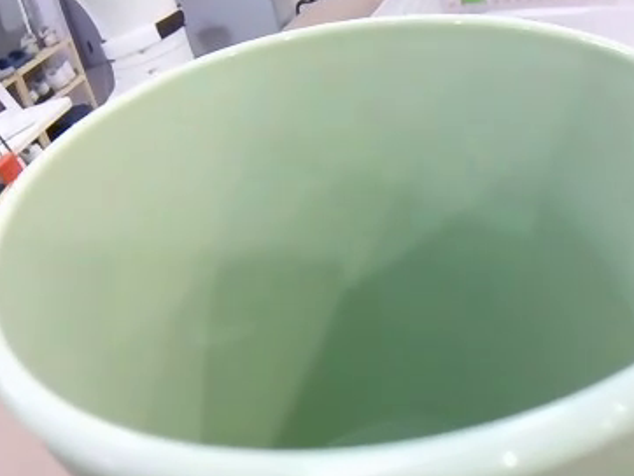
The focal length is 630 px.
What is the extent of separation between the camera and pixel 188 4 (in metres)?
3.915

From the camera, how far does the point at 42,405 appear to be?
56 millimetres

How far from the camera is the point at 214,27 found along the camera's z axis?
12.953 feet

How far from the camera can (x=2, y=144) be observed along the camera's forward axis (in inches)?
40.84

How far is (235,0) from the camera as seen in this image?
3795 mm

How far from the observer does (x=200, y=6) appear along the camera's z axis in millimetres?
3887

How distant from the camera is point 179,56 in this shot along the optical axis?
806 millimetres

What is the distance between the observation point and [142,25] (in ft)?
2.510

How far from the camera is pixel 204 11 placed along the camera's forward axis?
3908mm
